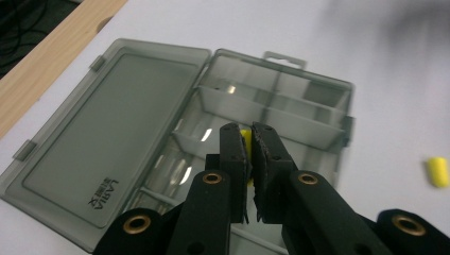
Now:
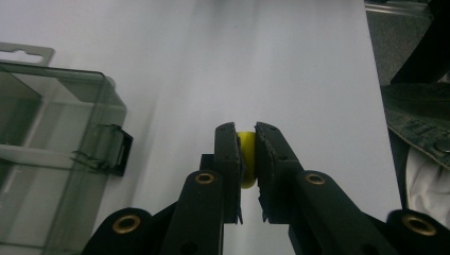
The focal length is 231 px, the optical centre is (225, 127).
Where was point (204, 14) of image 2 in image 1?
[384, 51]
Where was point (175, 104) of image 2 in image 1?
[367, 114]
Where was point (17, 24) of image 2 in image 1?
[248, 39]
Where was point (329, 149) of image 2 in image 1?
out of view
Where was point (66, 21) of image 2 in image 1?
[280, 41]
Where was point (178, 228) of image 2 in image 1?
on the gripper
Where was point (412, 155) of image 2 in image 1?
out of view
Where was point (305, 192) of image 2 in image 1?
on the gripper
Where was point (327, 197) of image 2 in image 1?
on the gripper
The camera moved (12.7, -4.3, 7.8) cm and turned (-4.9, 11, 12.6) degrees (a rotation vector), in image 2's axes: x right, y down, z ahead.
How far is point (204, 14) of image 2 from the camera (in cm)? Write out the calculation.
Match in image 1: (384, 51)
Lens distortion: small
Without the rotation = (384, 51) rotated by (4.9, -11, -12.6) degrees = (310, 11)
Parallax in x = 310 − 204 = 106 px
Pixels from centre = 310 − 225 = 85 px
Depth = (focal length × move right − pixels from centre × move ahead) / parallax = (231 × 12.7 − 85 × 7.8) / 106 = (2933.7 − 663) / 106 = 2270.7 / 106 = 21.4 cm
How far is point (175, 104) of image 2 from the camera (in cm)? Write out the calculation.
Match in image 1: (367, 114)
Lens distortion: small
Without the rotation = (367, 114) rotated by (4.9, -11, -12.6) degrees = (306, 72)
Parallax in x = 306 − 175 = 131 px
Pixels from centre = 306 − 225 = 81 px
Depth = (focal length × move right − pixels from centre × move ahead) / parallax = (231 × 12.7 − 81 × 7.8) / 131 = (2933.7 − 631.8) / 131 = 2301.9 / 131 = 17.6 cm
